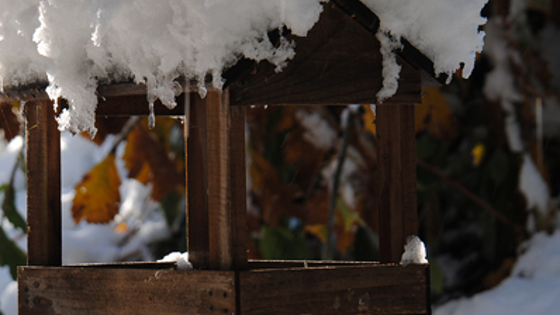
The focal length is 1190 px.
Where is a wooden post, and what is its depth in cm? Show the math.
Location: (215, 183)
Opposite edges: (213, 90), (218, 269)
Apparent span = √((218 − 213)² + (269 − 90)²) = 179 px
Actual span ≈ 14.0 cm
Depth = focal length × actual span / apparent span = 1190 × 14.0 / 179 = 93.1 cm
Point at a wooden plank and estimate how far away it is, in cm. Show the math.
Location: (128, 294)
Opposite edges: (18, 291), (235, 300)
Apparent span = √((235 − 18)² + (300 − 291)²) = 217 px
Actual span ≈ 18.0 cm
Depth = focal length × actual span / apparent span = 1190 × 18.0 / 217 = 98.7 cm
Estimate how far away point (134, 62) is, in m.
0.935
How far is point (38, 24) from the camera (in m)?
1.011
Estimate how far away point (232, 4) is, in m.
0.892
